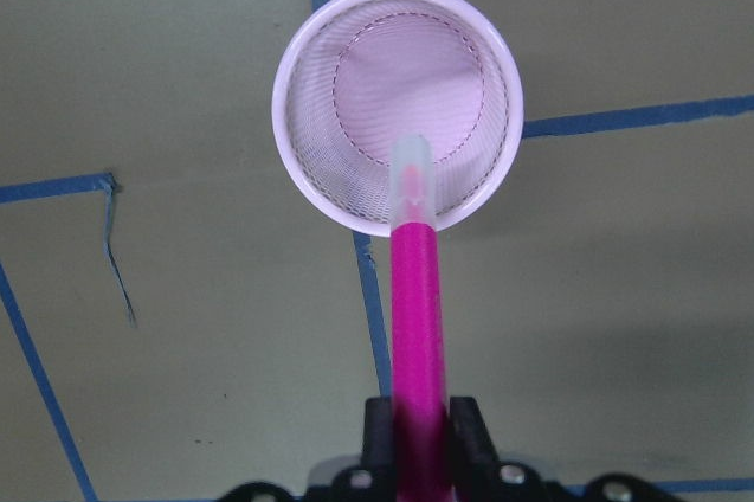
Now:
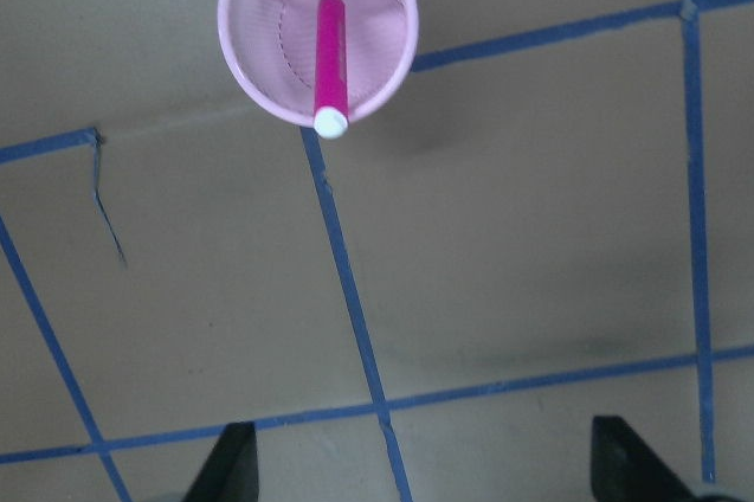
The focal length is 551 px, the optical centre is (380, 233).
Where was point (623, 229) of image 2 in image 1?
[707, 337]
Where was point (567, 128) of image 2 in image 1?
[658, 221]
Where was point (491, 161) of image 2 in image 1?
[564, 250]
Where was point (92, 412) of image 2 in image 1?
[87, 472]
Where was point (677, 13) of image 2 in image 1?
out of view
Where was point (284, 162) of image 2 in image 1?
[324, 230]
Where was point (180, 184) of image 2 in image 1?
[203, 243]
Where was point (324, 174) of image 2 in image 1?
[369, 248]
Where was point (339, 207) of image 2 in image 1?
[382, 284]
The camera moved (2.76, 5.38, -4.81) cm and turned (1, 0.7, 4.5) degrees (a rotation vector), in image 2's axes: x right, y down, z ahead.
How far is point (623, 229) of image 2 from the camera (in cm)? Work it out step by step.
Same point in image 1: (707, 337)
Lens distortion: small
With the camera's turn undone = (707, 337) rotated by (-1, -0.7, -4.5) degrees = (706, 321)
Disparity in y = 321 - 229 = 92 px
Pixels from centre = 321 - 233 = 88 px
Depth = (focal length * move down - pixels from centre * move ahead) / disparity = (551 * 5.38 - 88 * (-4.81)) / 92 = (2964.38 - (-423.28)) / 92 = 3387.66 / 92 = 36.8 cm
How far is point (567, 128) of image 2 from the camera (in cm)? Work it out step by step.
Same point in image 1: (658, 221)
Lens distortion: small
With the camera's turn undone = (658, 221) rotated by (-1, -0.7, -4.5) degrees = (648, 209)
Disparity in x = 648 - 567 = 81 px
Pixels from centre = 648 - 380 = 268 px
Depth = (focal length * move right - pixels from centre * move ahead) / disparity = (551 * 2.76 - 268 * (-4.81)) / 81 = (1520.76 - (-1289.08)) / 81 = 2809.84 / 81 = 34.7 cm
